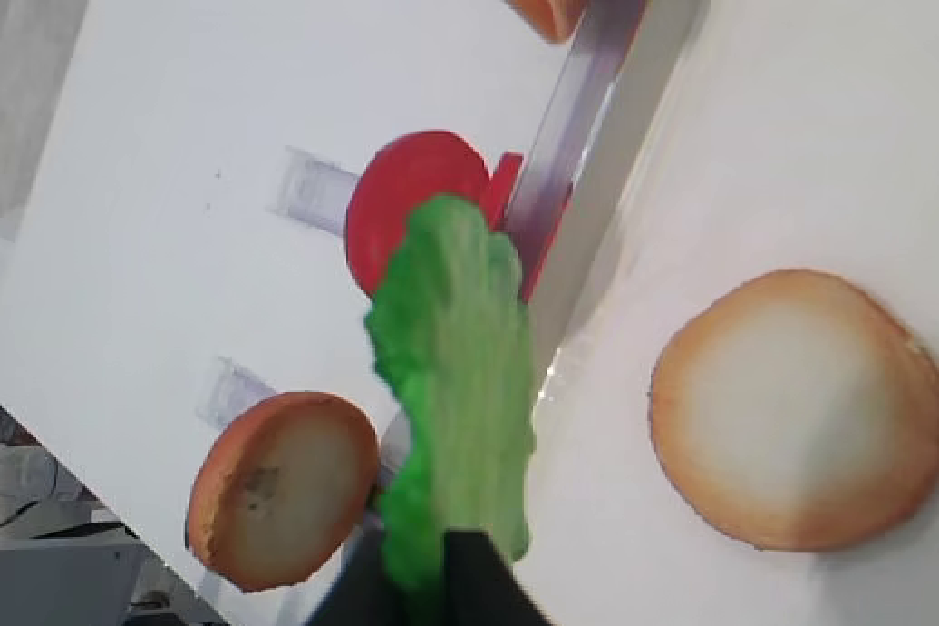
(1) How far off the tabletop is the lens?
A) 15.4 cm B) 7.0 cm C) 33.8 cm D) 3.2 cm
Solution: C
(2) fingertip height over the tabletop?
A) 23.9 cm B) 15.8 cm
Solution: A
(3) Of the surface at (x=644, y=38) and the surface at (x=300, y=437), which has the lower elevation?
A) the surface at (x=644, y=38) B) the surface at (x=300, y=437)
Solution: A
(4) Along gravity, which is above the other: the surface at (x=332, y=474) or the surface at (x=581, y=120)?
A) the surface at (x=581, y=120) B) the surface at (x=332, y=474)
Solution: B
